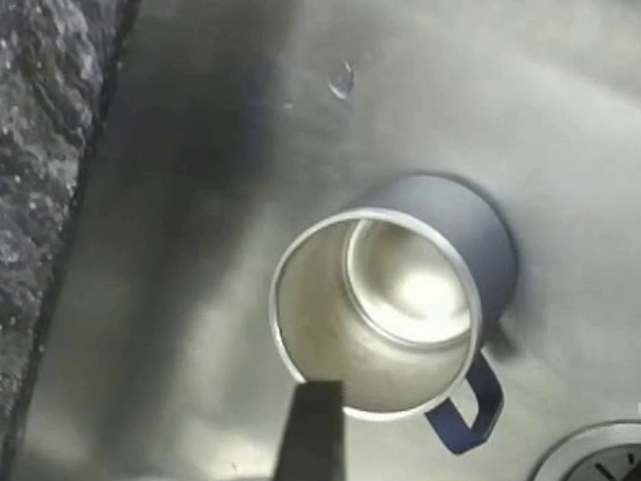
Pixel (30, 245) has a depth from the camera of 0.413 m.
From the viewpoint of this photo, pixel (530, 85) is 0.454 m away.
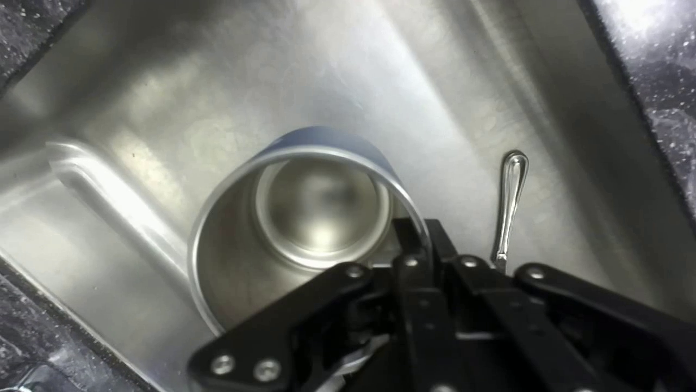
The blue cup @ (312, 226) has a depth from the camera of 0.223 m.
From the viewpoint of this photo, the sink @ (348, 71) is 0.346 m away.
